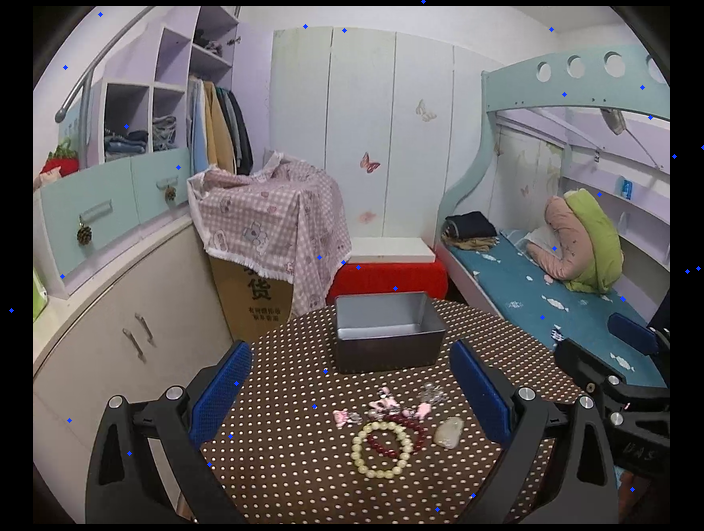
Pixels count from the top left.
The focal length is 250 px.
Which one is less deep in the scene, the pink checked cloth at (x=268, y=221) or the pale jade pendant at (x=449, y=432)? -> pale jade pendant
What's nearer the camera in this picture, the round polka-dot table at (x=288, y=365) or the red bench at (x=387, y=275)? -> round polka-dot table
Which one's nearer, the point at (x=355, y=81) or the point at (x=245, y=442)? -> point at (x=245, y=442)
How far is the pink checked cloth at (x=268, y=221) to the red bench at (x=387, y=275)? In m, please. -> 0.799
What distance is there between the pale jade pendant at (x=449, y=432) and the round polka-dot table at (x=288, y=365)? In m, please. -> 0.234
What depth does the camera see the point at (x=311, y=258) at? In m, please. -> 0.857
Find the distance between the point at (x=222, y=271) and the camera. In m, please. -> 0.944
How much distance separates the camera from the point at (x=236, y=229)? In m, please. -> 0.833
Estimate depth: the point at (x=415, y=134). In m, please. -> 1.349
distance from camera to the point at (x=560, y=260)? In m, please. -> 1.075
